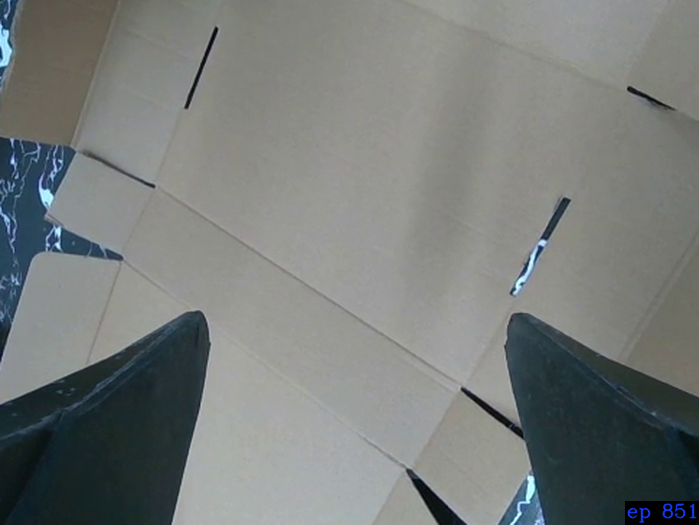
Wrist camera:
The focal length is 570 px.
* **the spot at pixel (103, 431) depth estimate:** 3.5 inches
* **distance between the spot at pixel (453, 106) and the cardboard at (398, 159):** 1.7 inches
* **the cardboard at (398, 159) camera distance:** 13.1 inches
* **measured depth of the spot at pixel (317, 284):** 14.2 inches
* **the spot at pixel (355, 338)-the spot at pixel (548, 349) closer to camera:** The spot at pixel (548, 349)
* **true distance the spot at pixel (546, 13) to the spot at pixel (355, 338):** 8.4 inches
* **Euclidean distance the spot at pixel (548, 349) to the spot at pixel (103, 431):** 3.3 inches
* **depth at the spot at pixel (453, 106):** 12.5 inches
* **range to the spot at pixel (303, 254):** 14.3 inches
